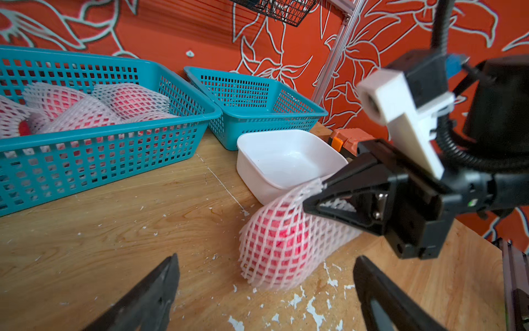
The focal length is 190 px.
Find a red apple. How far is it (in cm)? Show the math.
Location: (286, 232)
Opposite edges: (276, 282), (279, 208)
Size in the image = √((279 − 276)² + (282 − 208)²) = 74 px
True size ≈ 6.7 cm
Distance from the camera = focal length × true size / size in the image = 190 × 6.7 / 74 = 17.2 cm
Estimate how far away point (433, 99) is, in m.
0.117
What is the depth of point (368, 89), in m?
0.120
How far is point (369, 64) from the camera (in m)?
0.710
